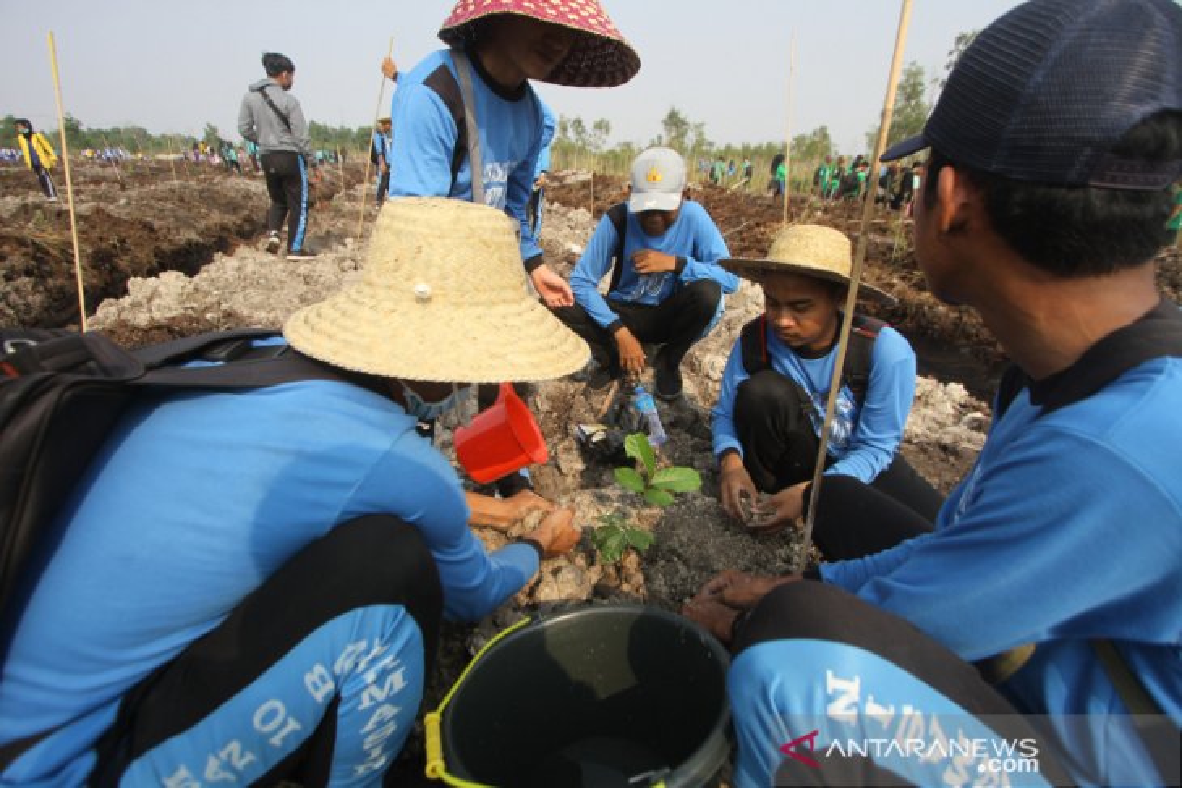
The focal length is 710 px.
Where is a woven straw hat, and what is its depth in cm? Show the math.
Pixel: (439, 305)
Endpoints: (293, 314), (585, 343)
Apparent size = sqrt((585 - 293)**2 + (343 - 314)**2) = 293 px
Real size ~ 43.5 cm
Depth = focal length * real size / apparent size = 710 * 43.5 / 293 = 105.4 cm
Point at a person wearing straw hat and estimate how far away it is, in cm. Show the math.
Pixel: (800, 390)
Endpoints: (807, 225), (823, 552)
Apparent size = sqrt((823 - 807)**2 + (552 - 225)**2) = 327 px
Real size ~ 77.0 cm
Depth = focal length * real size / apparent size = 710 * 77.0 / 327 = 167.2 cm
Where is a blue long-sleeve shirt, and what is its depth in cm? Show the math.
Pixel: (441, 136)
Endpoints: (399, 88), (541, 249)
Apparent size = sqrt((541 - 399)**2 + (249 - 88)**2) = 215 px
Real size ~ 49.4 cm
Depth = focal length * real size / apparent size = 710 * 49.4 / 215 = 163.1 cm
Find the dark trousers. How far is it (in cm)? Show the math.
Pixel: (799, 449)
Endpoints: (735, 406), (935, 518)
Apparent size = sqrt((935 - 735)**2 + (518 - 406)**2) = 229 px
Real size ~ 55.1 cm
Depth = focal length * real size / apparent size = 710 * 55.1 / 229 = 170.8 cm
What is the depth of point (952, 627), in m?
0.895
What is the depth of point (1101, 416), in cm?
79.5
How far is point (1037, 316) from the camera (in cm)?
89.9
